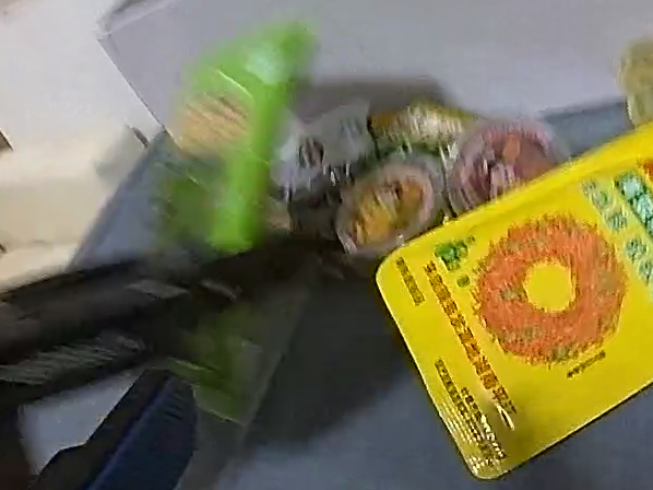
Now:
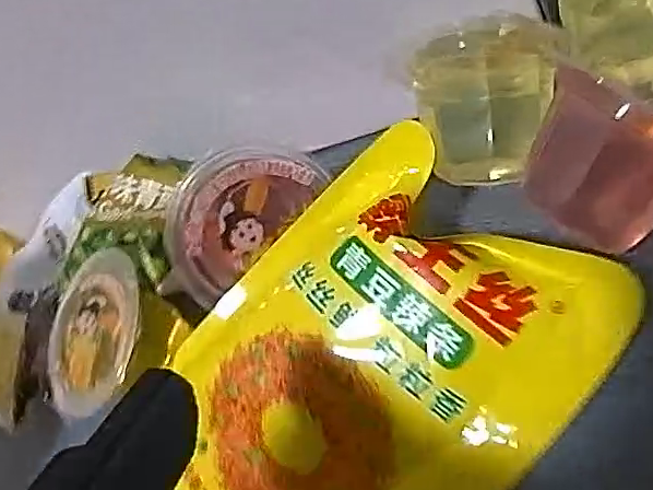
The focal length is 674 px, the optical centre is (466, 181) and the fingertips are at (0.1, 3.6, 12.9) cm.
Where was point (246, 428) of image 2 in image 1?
[512, 275]
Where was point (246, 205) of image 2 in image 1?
[503, 152]
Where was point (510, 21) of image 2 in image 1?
out of view
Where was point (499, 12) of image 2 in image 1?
out of view
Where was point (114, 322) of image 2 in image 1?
[416, 197]
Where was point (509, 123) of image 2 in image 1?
out of view
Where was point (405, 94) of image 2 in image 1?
[608, 79]
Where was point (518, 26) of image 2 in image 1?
out of view
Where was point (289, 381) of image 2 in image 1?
[563, 248]
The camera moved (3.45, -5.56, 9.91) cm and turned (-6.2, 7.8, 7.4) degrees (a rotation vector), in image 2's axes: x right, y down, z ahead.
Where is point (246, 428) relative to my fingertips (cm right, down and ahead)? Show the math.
Same point in image 1: (512, 275)
Lens distortion: too large to triangulate
Estimated depth ≈ 13.8 cm
Right of the camera ≈ -4.9 cm
Down from the camera ≈ 5.5 cm
From the fingertips = (right, down, depth) − fingertips = (-4.9, 5.5, 13.8) − (0.1, 3.6, 12.9) = (-5.0, 1.9, 0.9) cm
Between the fingers? no
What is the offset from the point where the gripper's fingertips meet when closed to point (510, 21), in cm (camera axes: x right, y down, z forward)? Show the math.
Same point in image 1: out of view, so can't triangulate
Estimated depth ≈ 16.4 cm
Right of the camera = (x − centre x) × depth / focal length = (510 − 466) × 16.4 / 674 = 1.1 cm
Down from the camera = (y − centre y) × depth / focal length = (21 − 181) × 16.4 / 674 = -3.9 cm
From the fingertips = (right, down, depth) − fingertips = (1.1, -3.9, 16.4) − (0.1, 3.6, 12.9) = (1.0, -7.5, 3.5) cm
Between the fingers? no
